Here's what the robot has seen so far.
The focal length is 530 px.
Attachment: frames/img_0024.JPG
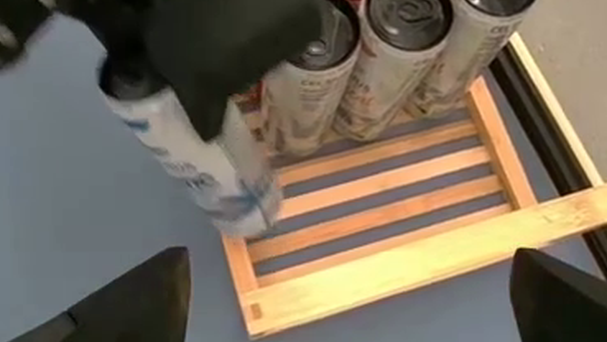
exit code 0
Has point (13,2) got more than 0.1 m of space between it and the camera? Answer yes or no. yes
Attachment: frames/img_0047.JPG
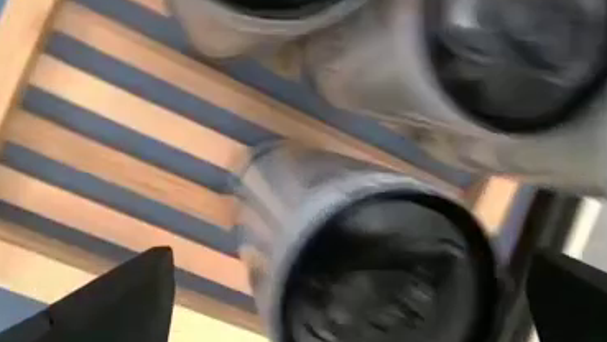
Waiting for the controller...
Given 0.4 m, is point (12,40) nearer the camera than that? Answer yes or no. yes
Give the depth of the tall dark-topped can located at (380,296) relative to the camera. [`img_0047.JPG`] 0.117 m
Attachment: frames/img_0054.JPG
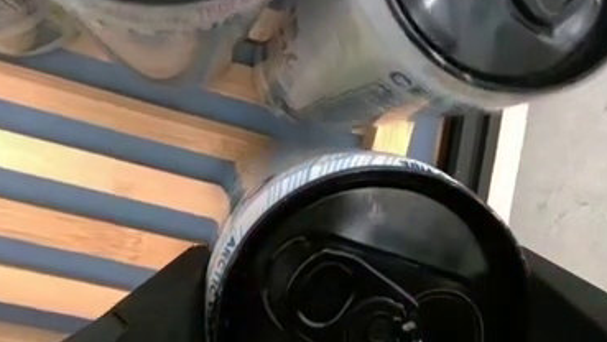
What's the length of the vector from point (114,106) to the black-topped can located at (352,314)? 0.168 m
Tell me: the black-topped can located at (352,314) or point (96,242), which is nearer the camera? the black-topped can located at (352,314)
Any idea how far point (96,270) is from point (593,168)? 1.118 m
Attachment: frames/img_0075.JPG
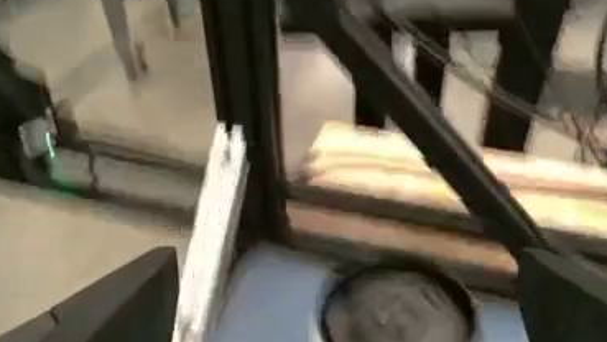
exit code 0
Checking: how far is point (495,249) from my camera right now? 0.384 m
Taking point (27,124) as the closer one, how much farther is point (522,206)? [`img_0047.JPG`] 0.064 m
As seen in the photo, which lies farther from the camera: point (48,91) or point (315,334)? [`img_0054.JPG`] point (48,91)
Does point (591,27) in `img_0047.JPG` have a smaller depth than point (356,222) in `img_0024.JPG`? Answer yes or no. yes
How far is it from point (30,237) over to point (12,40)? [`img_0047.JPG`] 0.082 m
